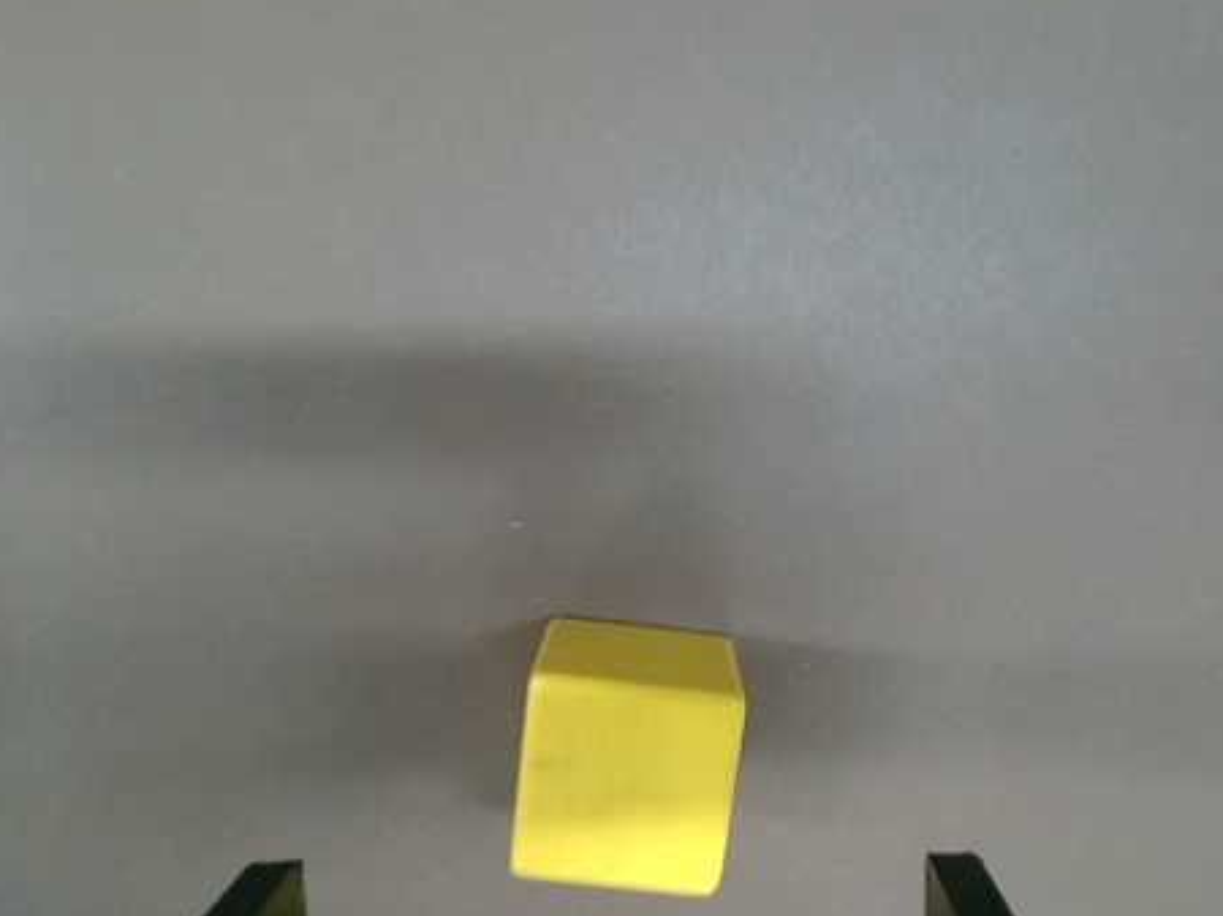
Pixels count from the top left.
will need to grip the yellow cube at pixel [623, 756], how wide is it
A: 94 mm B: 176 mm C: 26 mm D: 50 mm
D
